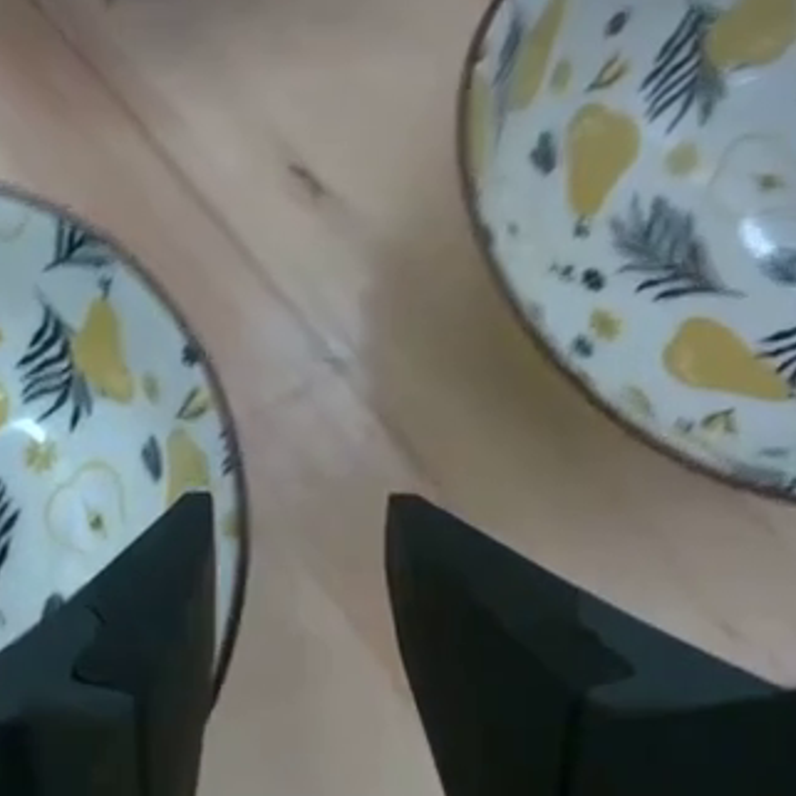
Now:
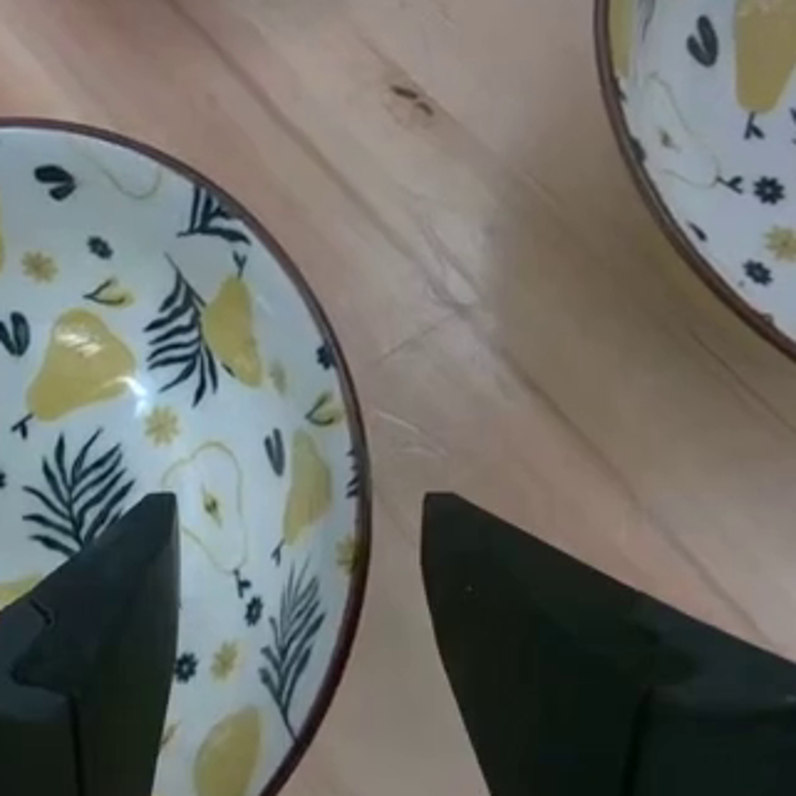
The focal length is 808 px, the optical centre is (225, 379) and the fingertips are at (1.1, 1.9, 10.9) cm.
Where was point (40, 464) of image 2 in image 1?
out of view
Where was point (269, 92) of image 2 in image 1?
[178, 160]
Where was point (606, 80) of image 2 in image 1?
[463, 173]
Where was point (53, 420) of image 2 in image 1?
out of view
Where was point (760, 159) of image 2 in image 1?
[586, 254]
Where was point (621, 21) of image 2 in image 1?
[478, 128]
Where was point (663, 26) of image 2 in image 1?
[511, 137]
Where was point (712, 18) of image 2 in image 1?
[551, 136]
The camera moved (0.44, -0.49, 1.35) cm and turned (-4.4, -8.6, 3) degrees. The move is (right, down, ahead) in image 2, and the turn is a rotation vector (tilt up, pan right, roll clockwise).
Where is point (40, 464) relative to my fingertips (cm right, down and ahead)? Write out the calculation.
In image 1: out of view, so can't triangulate
Estimated depth: about 16.0 cm
Right of the camera = (x - centre x) * depth / focal length = (40 - 225) * 16.0 / 808 = -3.7 cm
Down from the camera = (y - centre y) * depth / focal length = (464 - 379) * 16.0 / 808 = 1.7 cm
From the fingertips = (right, down, depth) - fingertips = (-3.7, 1.7, 16.0) - (1.1, 1.9, 10.9) = (-4.8, -0.2, 5.1) cm
Between the fingers? no
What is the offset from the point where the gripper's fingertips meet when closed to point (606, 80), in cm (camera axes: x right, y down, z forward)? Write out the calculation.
In image 1: (463, 173)
Lens distortion: small, but the parallax is too slight for a reliable depth
Estimated depth: about 11.1 cm
Right of the camera = (x - centre x) * depth / focal length = (606 - 225) * 11.1 / 808 = 5.2 cm
Down from the camera = (y - centre y) * depth / focal length = (80 - 379) * 11.1 / 808 = -4.1 cm
From the fingertips = (right, down, depth) - fingertips = (5.2, -4.1, 11.1) - (1.1, 1.9, 10.9) = (4.1, -6.0, 0.2) cm
Between the fingers? no
